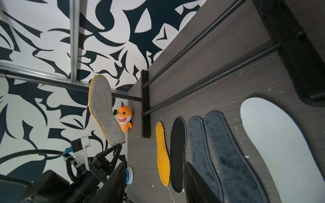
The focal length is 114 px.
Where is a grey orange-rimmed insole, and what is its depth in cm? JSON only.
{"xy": [104, 110], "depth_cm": 40.0}
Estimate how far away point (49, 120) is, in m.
0.687
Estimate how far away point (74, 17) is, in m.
0.437
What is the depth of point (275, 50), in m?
0.229
